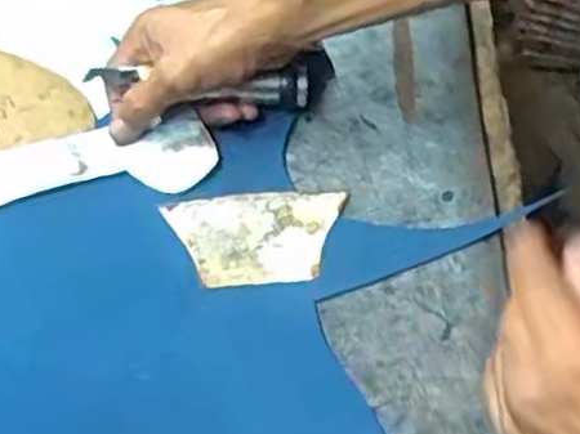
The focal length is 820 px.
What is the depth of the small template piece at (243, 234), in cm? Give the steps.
Edge pixels: (160, 213), (347, 199)
Physical span ~ 11.5 cm
Apparent span = sqrt((347 - 160)**2 + (213 - 199)**2) = 188 px
Depth = focal length * physical span / apparent span = 820 * 11.5 / 188 = 50.2 cm
